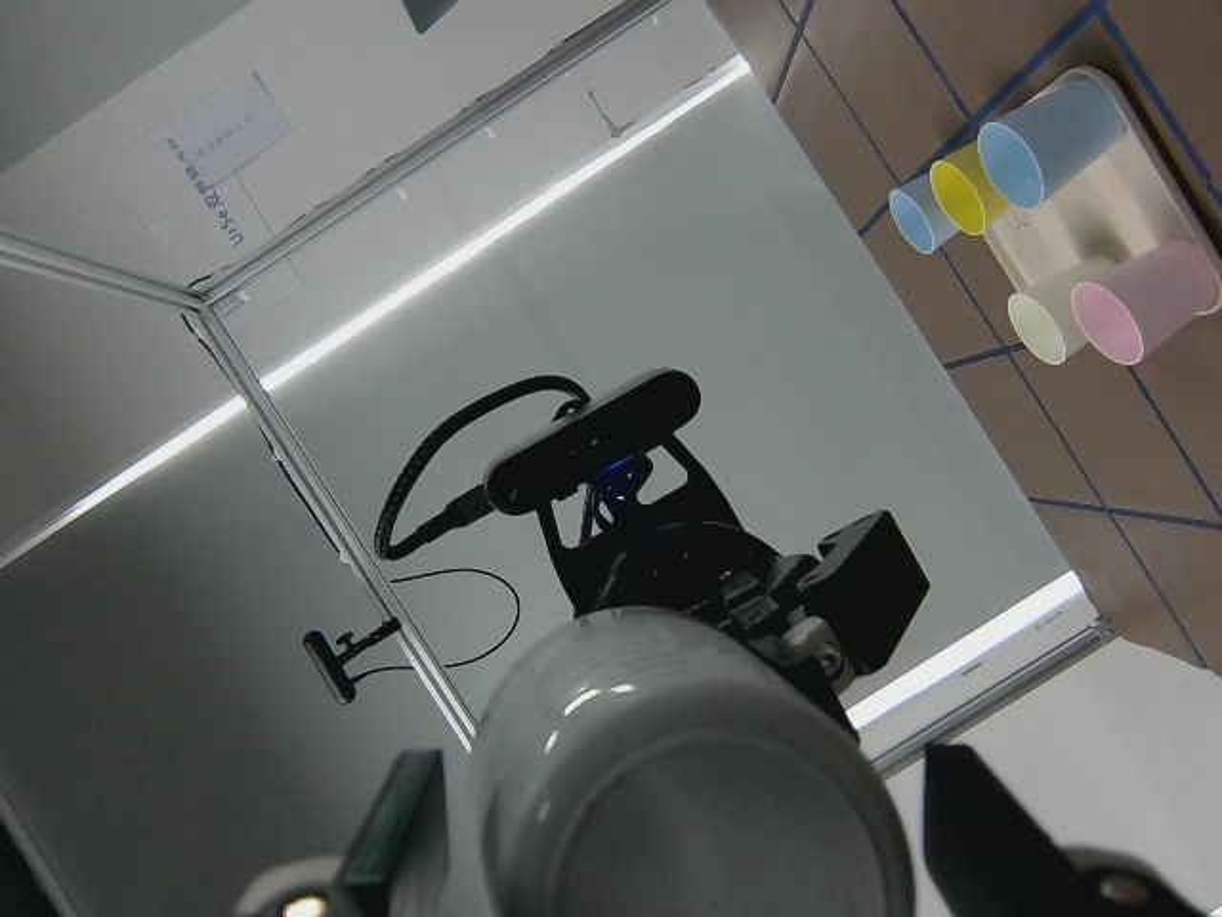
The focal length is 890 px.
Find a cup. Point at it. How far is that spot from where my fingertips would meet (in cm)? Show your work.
Where the fingertips would meet: at (680, 778), depth ≈ 16.0 cm
Cup: at (1127, 310), depth ≈ 66.1 cm
Ahead = object depth - fingertip depth = 66.1 - 16.0 = 50.1 cm
Right of the fingertips ≈ 37.1 cm
Down from the fingertips ≈ -16.8 cm
Total distance = sqrt(ahead^2 + right^2 + down^2) = sqrt(50.1^2 + 37.1^2 + (-16.8)^2) = 64.6 cm
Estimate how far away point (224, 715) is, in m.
2.624
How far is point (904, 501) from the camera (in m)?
2.586
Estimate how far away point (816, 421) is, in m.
2.591
